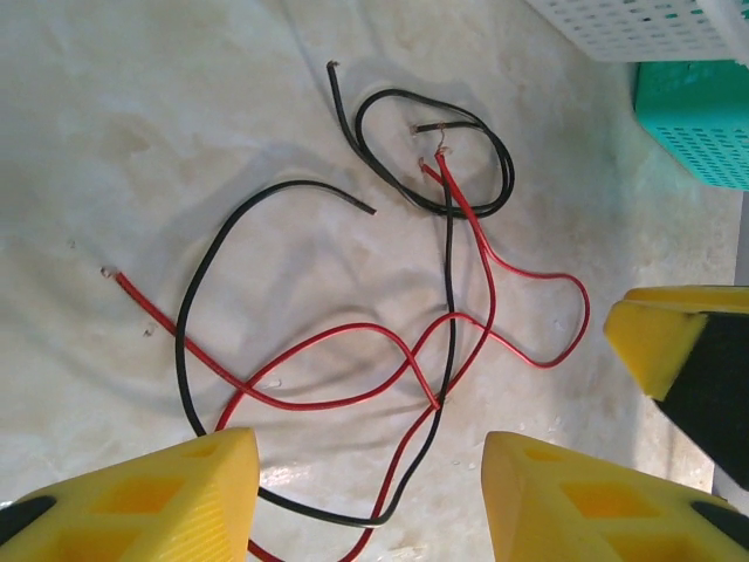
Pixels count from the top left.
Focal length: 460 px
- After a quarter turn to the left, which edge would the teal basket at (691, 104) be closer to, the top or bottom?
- top
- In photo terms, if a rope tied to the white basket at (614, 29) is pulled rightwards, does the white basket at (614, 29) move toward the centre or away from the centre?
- away from the centre
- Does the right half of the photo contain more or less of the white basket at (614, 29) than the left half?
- more
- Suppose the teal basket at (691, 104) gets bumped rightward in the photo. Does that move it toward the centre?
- no
